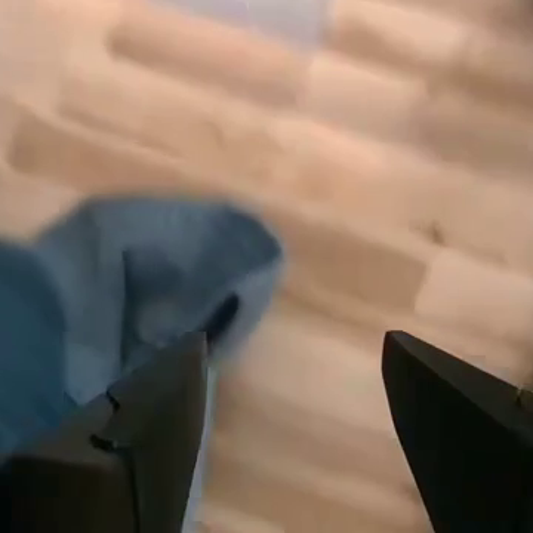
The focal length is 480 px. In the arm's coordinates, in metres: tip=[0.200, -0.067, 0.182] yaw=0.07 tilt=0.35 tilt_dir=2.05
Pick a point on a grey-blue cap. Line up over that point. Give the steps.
Grey-blue cap: pixel (153, 274)
Where the gripper would land: (315, 286)
Offset right in the image: about -0.098 m
Offset up in the image: about 0.008 m
Image right, in the arm's axes = (cos(yaw), sin(yaw)) = (cos(0.07), sin(0.07)) = (0.998, 0.070)
Image up, in the arm's axes = (-sin(yaw), cos(yaw)) = (-0.070, 0.998)
Move = offset right * image right + offset up * image up = -0.098 * (0.998, 0.070) + 0.008 * (-0.070, 0.998) = (-0.098, 0.001) m
New position = tip + move = (0.200, -0.067) + (-0.098, 0.001) = (0.102, -0.066) m
Length of the move = sqrt((-0.098)^2 + 0.001^2) = 0.098 m
Lined up before moving (within 0.02 m)? 0.098 >= 0.02, so no
